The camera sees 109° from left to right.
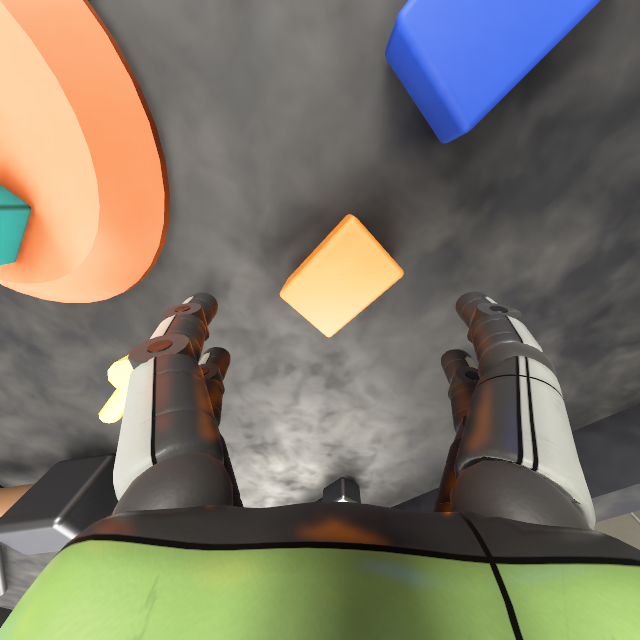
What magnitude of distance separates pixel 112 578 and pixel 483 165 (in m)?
0.217

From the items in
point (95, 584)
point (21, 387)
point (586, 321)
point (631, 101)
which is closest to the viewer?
point (95, 584)

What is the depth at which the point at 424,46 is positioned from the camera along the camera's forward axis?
10.3cm

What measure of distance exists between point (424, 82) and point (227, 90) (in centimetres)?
11.1

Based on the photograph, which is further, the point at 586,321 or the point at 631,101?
the point at 586,321

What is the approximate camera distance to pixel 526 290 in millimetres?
182

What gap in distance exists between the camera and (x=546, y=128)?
0.447ft

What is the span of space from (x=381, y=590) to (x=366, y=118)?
190 millimetres

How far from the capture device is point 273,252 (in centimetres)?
17.6

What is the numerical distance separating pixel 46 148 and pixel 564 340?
1.297ft

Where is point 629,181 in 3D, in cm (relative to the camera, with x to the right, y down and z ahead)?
(20.0, -9.0, 14.7)

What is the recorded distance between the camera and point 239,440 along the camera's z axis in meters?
0.283

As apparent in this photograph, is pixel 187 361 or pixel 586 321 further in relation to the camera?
pixel 586 321

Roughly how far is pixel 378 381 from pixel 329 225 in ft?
0.512

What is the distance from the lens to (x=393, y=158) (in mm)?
146

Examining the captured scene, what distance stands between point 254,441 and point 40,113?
31.5cm

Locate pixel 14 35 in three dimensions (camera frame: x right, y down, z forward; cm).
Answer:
(-14.5, -13.5, 10.8)

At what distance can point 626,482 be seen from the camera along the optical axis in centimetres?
20.6

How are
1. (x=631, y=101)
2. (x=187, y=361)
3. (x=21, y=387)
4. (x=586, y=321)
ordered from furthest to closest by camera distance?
(x=21, y=387) → (x=586, y=321) → (x=631, y=101) → (x=187, y=361)

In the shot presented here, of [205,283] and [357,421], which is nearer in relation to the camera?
[205,283]

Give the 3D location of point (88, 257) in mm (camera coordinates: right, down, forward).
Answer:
(-160, -43, 156)

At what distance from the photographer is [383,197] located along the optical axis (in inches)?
6.16

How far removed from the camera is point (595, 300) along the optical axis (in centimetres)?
18.3
